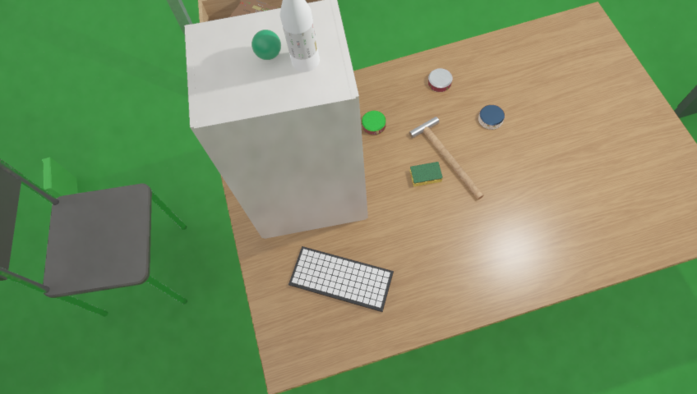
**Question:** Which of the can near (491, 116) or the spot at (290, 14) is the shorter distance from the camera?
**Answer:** spot at (290, 14)

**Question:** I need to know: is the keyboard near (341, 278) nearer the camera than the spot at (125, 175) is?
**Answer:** Yes

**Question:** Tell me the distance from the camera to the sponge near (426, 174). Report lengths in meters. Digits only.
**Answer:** 1.66

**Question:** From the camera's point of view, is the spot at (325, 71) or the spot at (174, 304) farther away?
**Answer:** spot at (174, 304)

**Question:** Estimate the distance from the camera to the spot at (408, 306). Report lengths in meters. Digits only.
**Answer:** 1.52

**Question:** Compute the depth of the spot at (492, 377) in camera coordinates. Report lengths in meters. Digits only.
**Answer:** 2.17

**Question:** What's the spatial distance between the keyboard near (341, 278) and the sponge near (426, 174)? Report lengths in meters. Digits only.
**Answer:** 0.44

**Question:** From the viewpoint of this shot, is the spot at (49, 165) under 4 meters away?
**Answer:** Yes

